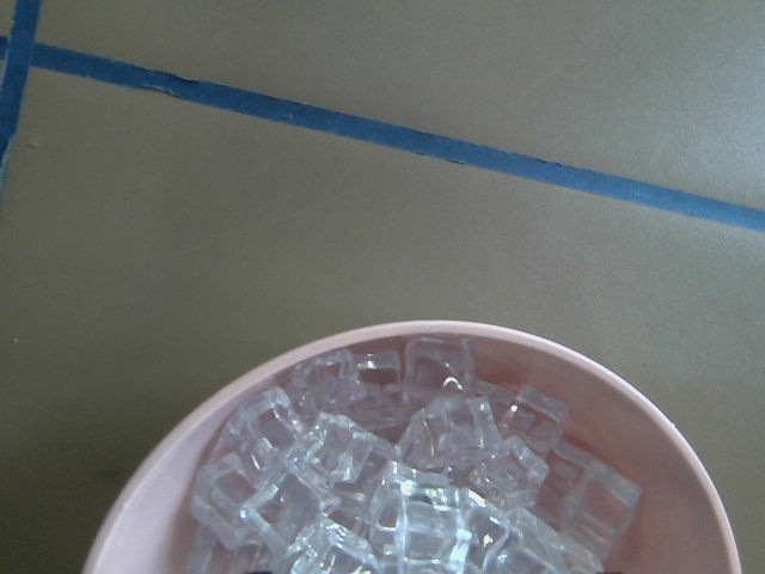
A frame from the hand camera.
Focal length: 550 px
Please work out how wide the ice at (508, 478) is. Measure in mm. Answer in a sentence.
Side to side, the width of the ice at (508, 478) is about 24 mm.
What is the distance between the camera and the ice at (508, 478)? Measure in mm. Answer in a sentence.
In this image, the depth of the ice at (508, 478) is roughly 204 mm.
